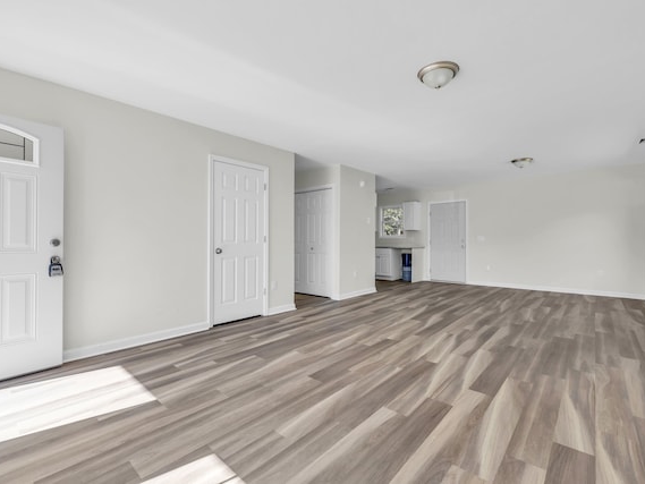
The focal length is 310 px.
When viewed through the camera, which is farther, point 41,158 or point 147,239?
point 147,239

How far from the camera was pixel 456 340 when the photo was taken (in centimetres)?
330

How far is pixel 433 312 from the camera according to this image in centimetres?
457

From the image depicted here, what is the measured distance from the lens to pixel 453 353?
2939 mm

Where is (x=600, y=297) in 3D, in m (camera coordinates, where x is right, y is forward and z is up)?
(5.09, 5.56, -1.02)

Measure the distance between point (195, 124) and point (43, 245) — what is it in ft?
6.30

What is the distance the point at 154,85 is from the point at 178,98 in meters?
0.25

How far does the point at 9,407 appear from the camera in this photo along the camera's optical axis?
211 cm

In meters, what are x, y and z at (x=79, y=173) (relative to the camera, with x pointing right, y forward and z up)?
(-2.21, 2.95, 0.62)

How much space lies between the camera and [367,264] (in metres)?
6.21

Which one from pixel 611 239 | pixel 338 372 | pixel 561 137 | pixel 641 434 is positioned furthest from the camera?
pixel 611 239

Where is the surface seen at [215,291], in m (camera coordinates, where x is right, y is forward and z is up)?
(-1.32, 3.96, -0.62)

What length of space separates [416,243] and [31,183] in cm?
745

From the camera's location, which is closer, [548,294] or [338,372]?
[338,372]

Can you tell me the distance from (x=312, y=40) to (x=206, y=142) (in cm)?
213

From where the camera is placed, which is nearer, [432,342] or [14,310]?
[14,310]

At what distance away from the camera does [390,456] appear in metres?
1.56

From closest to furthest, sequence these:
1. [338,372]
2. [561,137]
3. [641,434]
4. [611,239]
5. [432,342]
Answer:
1. [641,434]
2. [338,372]
3. [432,342]
4. [561,137]
5. [611,239]

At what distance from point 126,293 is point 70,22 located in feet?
7.42

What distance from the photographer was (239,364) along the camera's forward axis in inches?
108

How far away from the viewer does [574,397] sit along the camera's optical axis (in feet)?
6.87

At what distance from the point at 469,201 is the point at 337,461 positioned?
23.3 feet

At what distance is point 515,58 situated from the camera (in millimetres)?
2275
